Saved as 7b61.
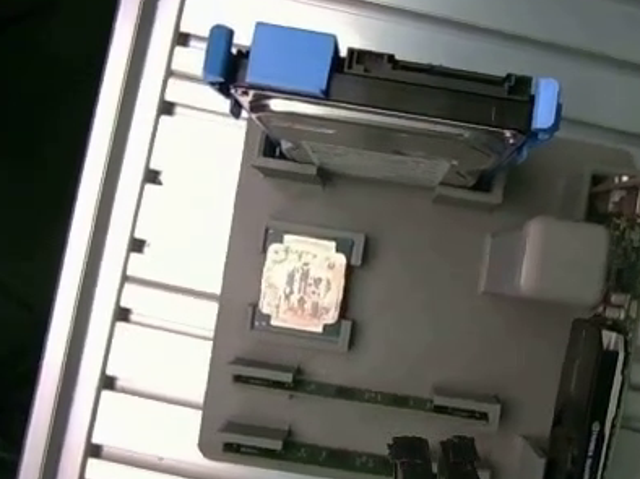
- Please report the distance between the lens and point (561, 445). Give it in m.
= 0.298
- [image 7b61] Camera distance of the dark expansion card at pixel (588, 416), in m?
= 0.270
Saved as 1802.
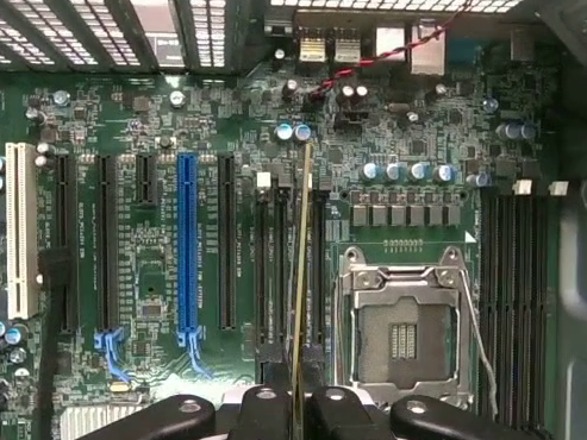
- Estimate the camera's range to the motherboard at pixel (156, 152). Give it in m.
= 0.239
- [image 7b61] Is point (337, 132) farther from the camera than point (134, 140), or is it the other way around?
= point (134, 140)
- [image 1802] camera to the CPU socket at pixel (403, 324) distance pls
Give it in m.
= 0.259
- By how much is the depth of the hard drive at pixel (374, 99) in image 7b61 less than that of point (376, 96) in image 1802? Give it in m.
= 0.046
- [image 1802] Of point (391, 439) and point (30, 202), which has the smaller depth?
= point (391, 439)
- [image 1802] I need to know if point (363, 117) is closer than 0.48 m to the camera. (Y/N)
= Y
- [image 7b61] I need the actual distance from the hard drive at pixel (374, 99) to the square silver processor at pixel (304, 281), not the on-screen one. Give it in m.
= 0.151
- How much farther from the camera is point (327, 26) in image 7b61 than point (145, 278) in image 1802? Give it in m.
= 0.129
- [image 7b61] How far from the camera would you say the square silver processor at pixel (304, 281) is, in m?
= 0.342
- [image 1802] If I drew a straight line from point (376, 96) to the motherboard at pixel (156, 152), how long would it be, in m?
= 0.121
